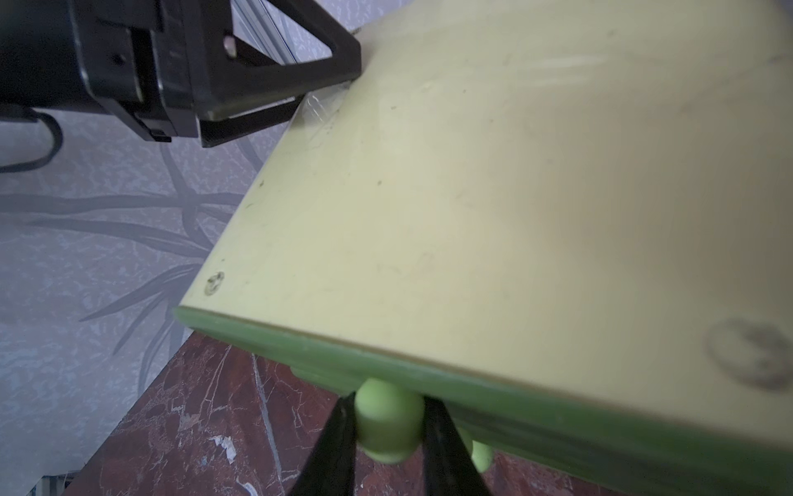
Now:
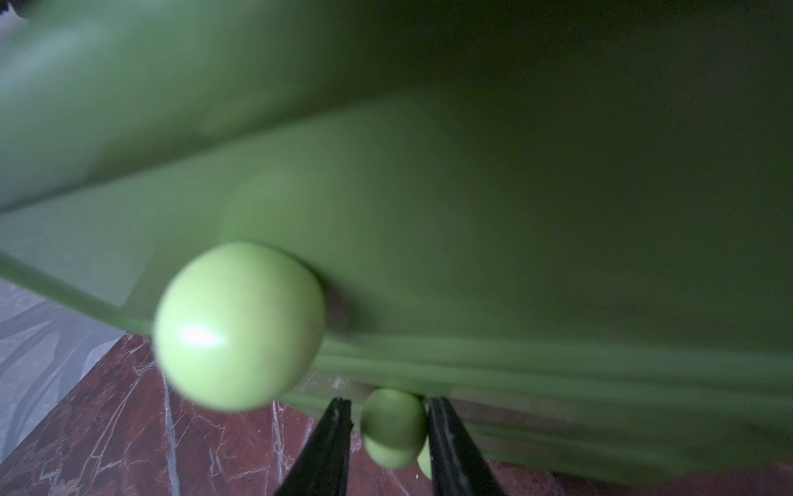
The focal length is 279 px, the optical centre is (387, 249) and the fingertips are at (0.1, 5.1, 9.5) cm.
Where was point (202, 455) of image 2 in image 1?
[286, 411]
